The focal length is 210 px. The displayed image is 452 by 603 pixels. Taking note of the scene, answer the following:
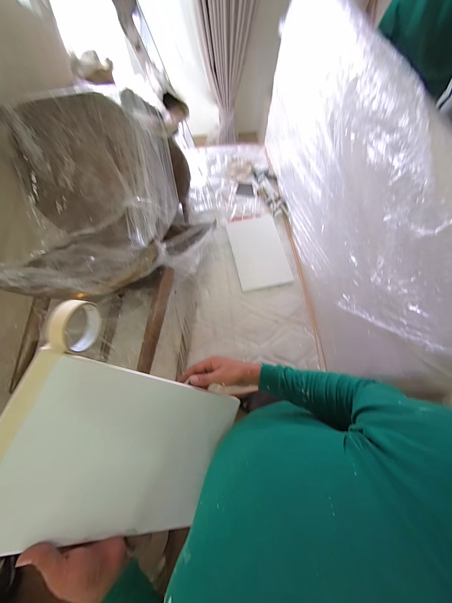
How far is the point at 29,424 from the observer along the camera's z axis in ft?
0.99

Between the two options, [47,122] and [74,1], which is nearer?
[47,122]

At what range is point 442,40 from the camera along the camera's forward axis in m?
0.65

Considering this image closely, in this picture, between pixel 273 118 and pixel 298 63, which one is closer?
pixel 298 63

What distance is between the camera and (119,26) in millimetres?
1028

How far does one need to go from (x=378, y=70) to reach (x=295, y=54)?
0.60 metres

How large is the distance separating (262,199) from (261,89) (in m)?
1.49

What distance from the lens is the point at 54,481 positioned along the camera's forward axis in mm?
328

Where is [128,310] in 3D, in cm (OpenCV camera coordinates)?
(-28.3, 2.5, 62.4)

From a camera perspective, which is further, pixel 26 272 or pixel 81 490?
pixel 26 272

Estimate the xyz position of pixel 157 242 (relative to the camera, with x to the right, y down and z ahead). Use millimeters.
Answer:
(-170, -146, 531)

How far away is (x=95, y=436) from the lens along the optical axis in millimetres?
370

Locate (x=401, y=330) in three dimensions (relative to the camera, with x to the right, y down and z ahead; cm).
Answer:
(43.5, 7.2, 53.1)

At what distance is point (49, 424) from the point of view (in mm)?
323

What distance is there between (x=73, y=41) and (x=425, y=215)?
1.58 metres

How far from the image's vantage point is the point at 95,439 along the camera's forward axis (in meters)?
0.37

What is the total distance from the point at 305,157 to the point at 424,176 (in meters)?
0.62

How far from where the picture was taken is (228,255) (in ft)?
3.65

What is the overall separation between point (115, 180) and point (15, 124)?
0.29 meters

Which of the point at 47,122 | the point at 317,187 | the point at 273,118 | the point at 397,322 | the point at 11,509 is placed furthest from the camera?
the point at 273,118

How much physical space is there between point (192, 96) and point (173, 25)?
0.40m

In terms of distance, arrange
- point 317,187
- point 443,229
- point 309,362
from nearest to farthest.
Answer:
1. point 443,229
2. point 317,187
3. point 309,362

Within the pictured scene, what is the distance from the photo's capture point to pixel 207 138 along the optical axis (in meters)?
2.19
